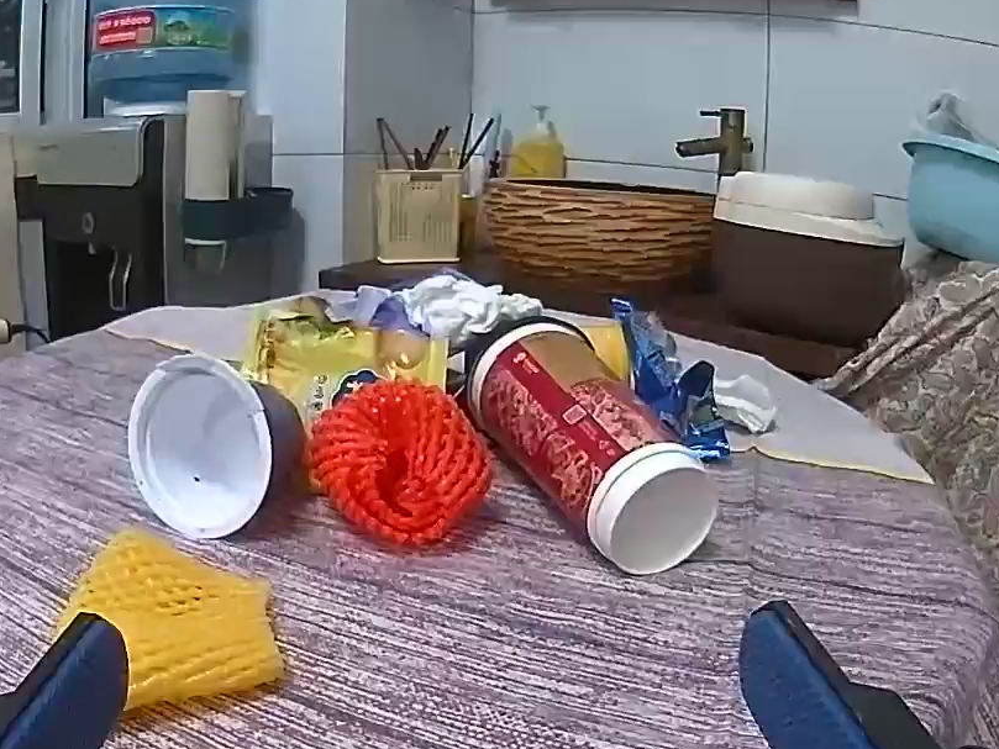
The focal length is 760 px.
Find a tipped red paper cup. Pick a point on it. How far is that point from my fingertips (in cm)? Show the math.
Where the fingertips would meet: pixel (433, 597), depth ≈ 13.1 cm
Tipped red paper cup: pixel (592, 454), depth ≈ 34.6 cm
Ahead = object depth - fingertip depth = 34.6 - 13.1 = 21.5 cm
Right of the fingertips ≈ 7.3 cm
Down from the fingertips ≈ -1.0 cm
Distance = √(ahead² + right² + down²) = √(21.5² + 7.3² + (-1.0)²) = 22.7 cm
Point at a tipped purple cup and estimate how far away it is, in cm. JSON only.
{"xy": [210, 448], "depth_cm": 39.1}
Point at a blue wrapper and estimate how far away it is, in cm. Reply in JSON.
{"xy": [672, 374], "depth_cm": 48.7}
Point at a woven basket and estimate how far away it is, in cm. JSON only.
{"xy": [598, 232], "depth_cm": 94.2}
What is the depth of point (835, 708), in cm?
7.8
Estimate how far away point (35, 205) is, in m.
1.15
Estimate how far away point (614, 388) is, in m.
0.38
